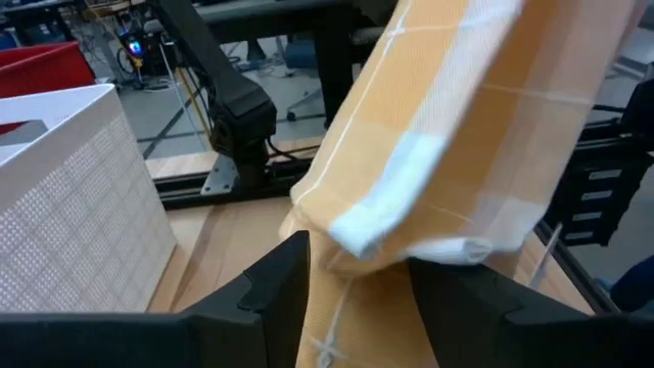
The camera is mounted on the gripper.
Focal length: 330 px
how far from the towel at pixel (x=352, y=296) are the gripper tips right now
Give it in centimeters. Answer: Estimated at 1.7 centimeters.
